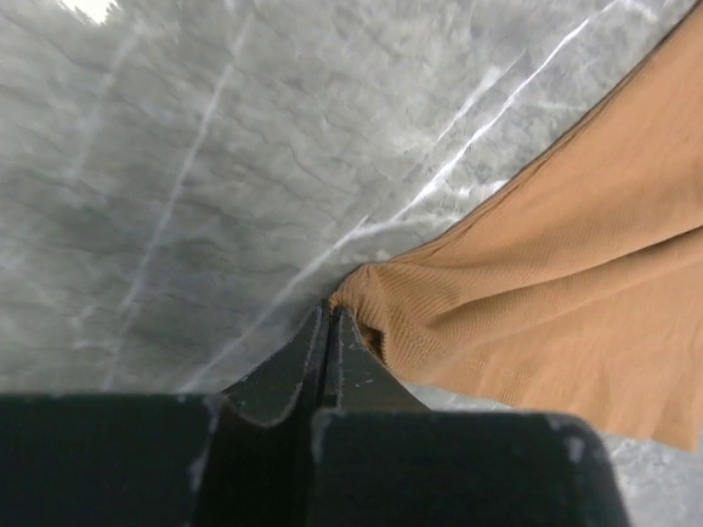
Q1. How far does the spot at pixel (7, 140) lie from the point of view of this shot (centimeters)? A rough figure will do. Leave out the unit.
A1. 10

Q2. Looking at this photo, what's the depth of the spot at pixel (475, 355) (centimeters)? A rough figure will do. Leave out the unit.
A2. 21

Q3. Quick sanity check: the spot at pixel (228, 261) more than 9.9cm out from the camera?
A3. Yes

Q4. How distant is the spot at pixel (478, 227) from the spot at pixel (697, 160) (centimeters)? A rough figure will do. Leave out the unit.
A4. 15

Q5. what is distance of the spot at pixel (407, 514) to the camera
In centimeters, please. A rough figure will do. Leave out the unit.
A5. 3

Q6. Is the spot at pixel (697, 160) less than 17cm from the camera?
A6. No

